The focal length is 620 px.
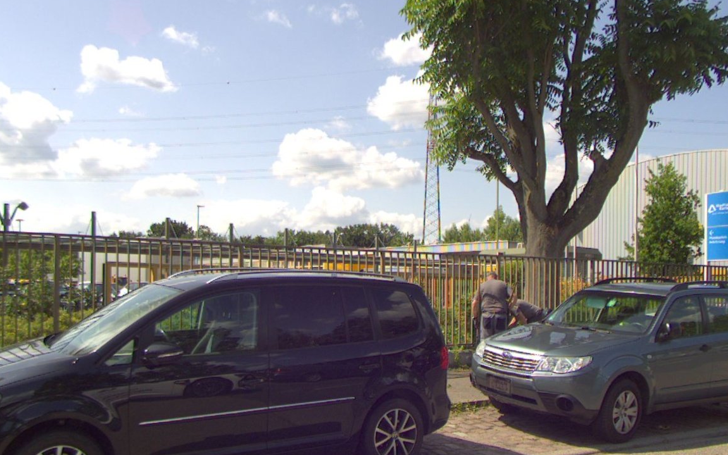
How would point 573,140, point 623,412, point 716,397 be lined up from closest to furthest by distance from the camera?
point 623,412 → point 716,397 → point 573,140

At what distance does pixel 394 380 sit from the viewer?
5514 millimetres

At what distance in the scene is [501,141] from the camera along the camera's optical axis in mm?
13396

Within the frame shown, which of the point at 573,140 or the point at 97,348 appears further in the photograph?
the point at 573,140

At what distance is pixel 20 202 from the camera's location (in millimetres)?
17633

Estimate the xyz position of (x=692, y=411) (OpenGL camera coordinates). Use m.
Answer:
(4.02, -2.18, -7.73)

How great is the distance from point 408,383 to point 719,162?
1532 inches

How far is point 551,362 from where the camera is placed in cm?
667

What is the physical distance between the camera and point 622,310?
851cm

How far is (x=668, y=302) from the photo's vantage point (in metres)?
7.93

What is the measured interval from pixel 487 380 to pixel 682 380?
2331 millimetres

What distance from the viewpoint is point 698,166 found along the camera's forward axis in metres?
39.0

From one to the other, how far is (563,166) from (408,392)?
963 centimetres

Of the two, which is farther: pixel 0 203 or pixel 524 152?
pixel 0 203

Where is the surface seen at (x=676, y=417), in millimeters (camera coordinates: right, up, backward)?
(3635, -2148, -7341)

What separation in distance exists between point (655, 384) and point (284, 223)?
723 inches

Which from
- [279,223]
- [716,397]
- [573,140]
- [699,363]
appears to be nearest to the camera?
[699,363]

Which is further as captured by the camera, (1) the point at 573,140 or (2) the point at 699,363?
(1) the point at 573,140

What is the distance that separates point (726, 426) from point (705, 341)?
3.06ft

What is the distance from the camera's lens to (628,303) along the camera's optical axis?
27.8 feet

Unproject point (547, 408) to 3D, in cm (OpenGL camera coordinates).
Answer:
(219, -209, -747)

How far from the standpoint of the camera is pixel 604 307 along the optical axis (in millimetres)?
8776

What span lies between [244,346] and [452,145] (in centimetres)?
1178
